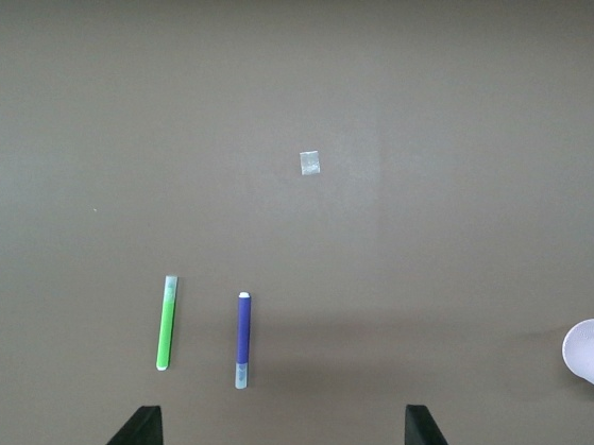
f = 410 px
What is the projected distance from the fingertips to the purple pen at pixel (243, 340) along the approach direction? -> 39.6 cm
left or right for the purple pen at pixel (243, 340) -> Left
